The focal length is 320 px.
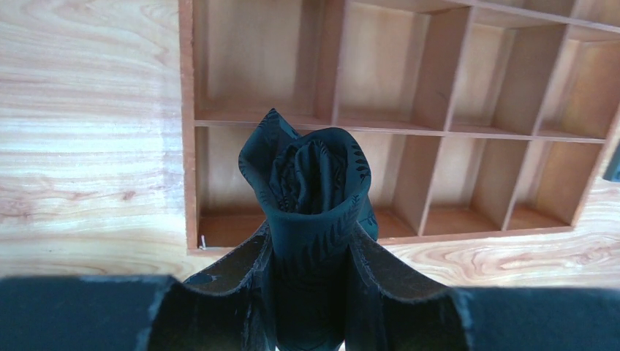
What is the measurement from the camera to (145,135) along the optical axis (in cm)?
21.7

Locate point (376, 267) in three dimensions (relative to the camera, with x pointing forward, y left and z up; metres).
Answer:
(0.082, -0.016, -0.023)

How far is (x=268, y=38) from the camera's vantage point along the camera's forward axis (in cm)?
21.5

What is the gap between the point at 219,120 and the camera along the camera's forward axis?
0.608ft

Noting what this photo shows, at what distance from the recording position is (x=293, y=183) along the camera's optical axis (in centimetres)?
12.6

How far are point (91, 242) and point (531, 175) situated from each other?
39.9 cm

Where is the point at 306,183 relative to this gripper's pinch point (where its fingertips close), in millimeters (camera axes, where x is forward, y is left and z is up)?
(-24, 2, 16)

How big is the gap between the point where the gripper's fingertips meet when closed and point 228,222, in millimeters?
116

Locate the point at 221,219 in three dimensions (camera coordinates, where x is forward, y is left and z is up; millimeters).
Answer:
(245, 73, -32)

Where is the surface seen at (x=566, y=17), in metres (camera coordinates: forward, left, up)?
(0.221, -0.177, 0.114)

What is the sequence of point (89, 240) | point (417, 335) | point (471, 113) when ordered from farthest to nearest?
point (471, 113)
point (89, 240)
point (417, 335)

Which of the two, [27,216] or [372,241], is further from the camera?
[27,216]

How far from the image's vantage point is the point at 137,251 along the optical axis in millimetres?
243

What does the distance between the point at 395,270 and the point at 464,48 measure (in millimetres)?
185

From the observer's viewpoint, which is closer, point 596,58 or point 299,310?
point 299,310

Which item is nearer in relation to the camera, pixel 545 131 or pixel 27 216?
pixel 27 216

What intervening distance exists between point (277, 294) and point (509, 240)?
345 millimetres

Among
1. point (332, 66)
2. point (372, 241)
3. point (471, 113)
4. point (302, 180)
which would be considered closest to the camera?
point (372, 241)

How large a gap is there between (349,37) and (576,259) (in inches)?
16.02

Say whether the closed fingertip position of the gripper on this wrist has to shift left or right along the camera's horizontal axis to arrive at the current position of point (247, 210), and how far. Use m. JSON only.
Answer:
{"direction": "left", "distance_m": 0.053}

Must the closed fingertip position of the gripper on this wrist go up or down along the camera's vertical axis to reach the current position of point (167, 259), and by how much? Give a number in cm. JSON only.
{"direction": "down", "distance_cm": 4.7}

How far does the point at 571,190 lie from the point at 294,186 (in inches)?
12.03

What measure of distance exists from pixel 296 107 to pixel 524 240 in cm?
30.8

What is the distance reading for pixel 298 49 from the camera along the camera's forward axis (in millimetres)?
223

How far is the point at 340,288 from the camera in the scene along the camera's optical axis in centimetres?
10.7

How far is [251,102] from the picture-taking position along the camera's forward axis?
22.7 cm

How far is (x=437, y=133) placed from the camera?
0.224 m
